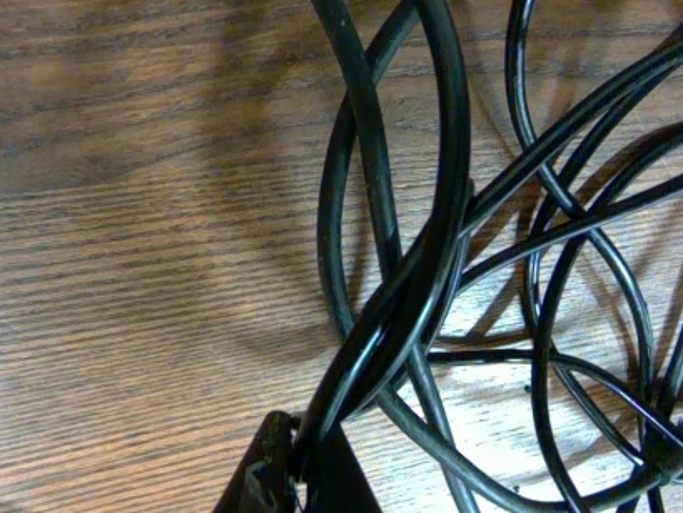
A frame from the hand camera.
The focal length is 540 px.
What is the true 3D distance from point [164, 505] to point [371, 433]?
About 52 mm.
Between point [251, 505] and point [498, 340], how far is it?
It's about 91 mm.
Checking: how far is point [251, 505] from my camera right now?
63 mm, roughly.
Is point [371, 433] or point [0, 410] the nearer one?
Point [0, 410] is nearer.
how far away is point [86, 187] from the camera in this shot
It's about 94 mm away.
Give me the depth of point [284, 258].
Close to 112 mm.
